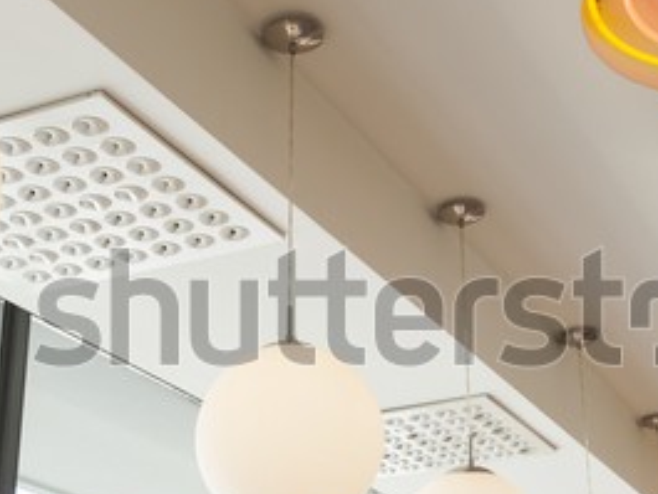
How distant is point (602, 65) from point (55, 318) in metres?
1.14

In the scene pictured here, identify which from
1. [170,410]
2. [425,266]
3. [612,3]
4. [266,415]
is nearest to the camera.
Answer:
[266,415]

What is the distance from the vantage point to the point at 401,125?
2.43m

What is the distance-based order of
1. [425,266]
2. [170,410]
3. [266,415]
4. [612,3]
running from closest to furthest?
1. [266,415]
2. [612,3]
3. [425,266]
4. [170,410]

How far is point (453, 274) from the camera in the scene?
2762mm

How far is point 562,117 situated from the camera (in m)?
2.40

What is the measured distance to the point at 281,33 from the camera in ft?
6.97

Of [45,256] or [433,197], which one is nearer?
[45,256]

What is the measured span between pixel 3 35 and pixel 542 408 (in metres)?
1.81

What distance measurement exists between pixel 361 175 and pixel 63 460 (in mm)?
951

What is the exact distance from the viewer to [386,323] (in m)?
2.58

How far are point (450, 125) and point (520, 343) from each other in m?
0.84

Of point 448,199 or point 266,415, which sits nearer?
point 266,415

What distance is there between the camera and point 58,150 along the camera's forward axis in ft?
6.39

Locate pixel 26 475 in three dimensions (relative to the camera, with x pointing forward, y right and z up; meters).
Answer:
(2.64, -0.62, -0.47)

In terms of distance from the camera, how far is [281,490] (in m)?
1.50

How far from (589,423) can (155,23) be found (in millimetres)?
2016

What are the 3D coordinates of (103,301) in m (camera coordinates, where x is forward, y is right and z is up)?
(2.43, -0.42, -0.10)

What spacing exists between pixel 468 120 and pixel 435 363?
609mm

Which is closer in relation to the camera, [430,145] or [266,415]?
[266,415]

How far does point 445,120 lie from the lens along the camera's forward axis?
95.0 inches

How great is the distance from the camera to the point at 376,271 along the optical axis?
237 cm

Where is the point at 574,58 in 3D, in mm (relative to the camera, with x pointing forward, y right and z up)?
(2216, 432, 331)
